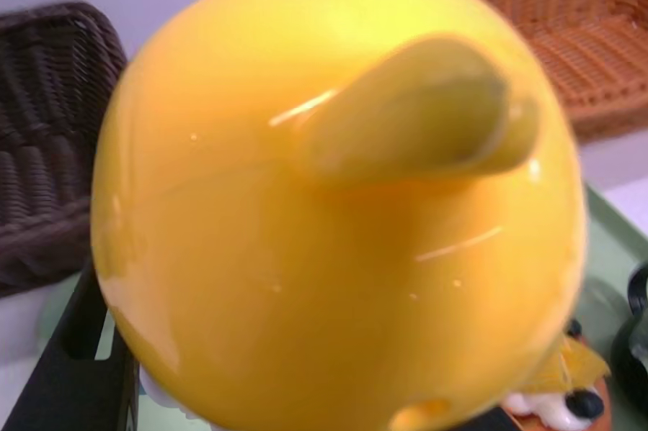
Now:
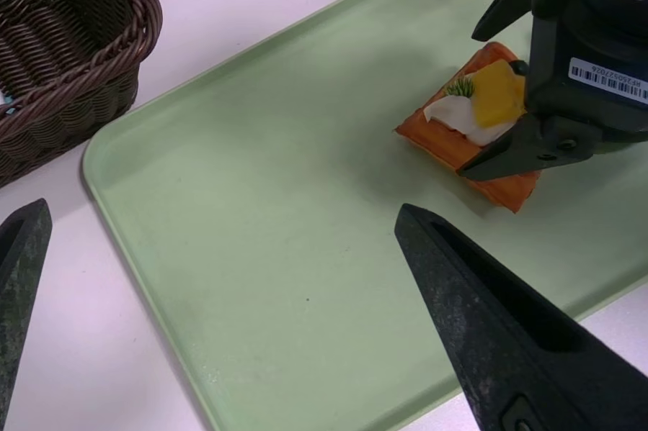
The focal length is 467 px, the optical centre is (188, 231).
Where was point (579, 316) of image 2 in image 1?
out of view
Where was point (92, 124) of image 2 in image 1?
[66, 269]
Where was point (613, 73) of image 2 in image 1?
out of view
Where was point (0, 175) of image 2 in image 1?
out of view
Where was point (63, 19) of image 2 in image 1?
[77, 151]
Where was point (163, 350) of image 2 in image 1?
out of view
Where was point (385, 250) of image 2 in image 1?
out of view
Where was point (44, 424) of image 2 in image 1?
out of view
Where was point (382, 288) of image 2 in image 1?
out of view
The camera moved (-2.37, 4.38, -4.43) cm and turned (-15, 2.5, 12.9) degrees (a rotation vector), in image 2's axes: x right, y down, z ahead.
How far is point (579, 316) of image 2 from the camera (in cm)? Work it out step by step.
In image 1: out of view, so can't triangulate
Depth by eye ≈ 26.5 cm
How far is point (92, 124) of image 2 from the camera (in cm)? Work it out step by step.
In image 1: (66, 269)
Lens distortion: small
Corrected for the turn = (66, 269) rotated by (15, -2.5, -12.9) degrees = (41, 176)
Shift in y = 176 − 124 = 52 px
Pixels from centre = 176 − 231 = -55 px
Depth = (focal length × move down − pixels from centre × move ahead) / shift = (467 × 4.38 − (-55) × (-4.43)) / 52 = (2045.46 − 243.65) / 52 = 1801.81 / 52 = 34.7 cm
